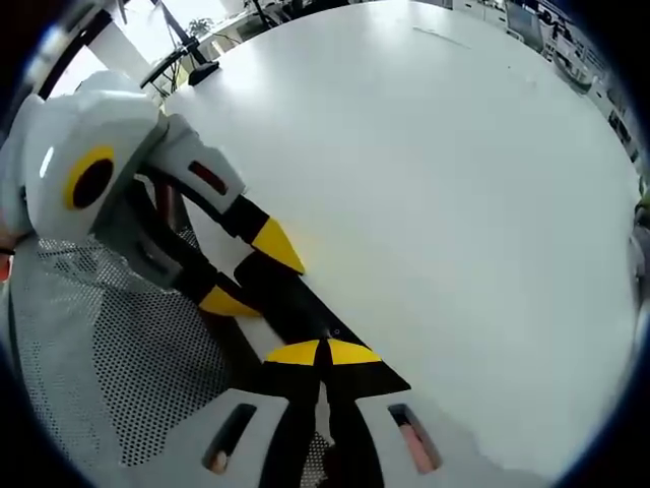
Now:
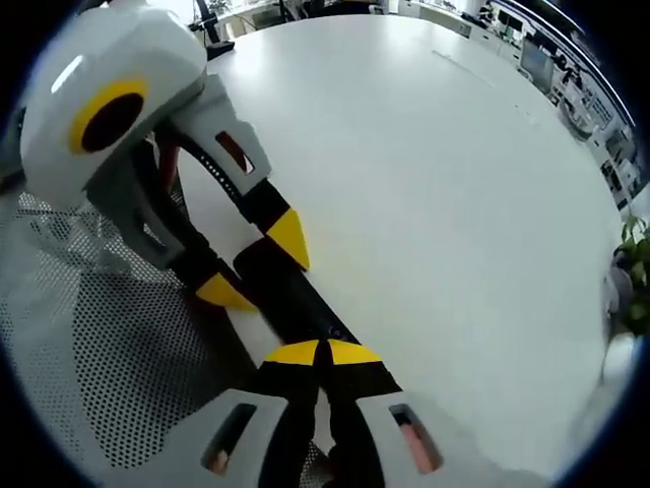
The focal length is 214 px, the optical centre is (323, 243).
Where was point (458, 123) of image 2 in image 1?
[455, 99]
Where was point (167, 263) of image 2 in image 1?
[170, 282]
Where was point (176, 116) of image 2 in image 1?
[151, 156]
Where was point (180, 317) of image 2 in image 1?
[195, 324]
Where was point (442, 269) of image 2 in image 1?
[448, 258]
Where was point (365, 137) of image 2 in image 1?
[356, 130]
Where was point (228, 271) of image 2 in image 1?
[228, 283]
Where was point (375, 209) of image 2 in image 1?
[371, 203]
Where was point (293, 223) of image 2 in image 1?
[275, 231]
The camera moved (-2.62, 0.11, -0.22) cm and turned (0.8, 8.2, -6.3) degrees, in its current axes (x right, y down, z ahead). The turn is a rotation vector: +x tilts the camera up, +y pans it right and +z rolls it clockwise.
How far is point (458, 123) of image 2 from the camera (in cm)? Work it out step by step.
Match in image 1: (455, 99)
Lens distortion: too large to triangulate
Estimated depth ≈ 21.3 cm
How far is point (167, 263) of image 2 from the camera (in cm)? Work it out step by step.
Match in image 1: (170, 282)
Lens distortion: too large to triangulate
Estimated depth ≈ 9.8 cm
